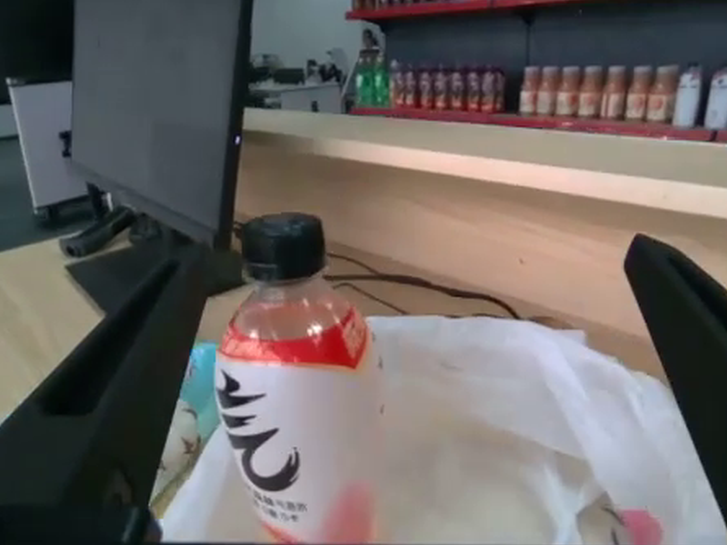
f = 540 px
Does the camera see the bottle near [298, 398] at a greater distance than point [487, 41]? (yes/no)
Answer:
no
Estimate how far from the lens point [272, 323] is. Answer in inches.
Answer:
Its depth is about 5 in.
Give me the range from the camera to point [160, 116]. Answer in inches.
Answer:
Estimated at 21 in.
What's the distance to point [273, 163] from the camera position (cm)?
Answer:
Roughly 79 cm from the viewpoint.
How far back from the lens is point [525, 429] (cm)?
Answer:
That's 30 cm.
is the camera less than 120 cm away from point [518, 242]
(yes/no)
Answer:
yes
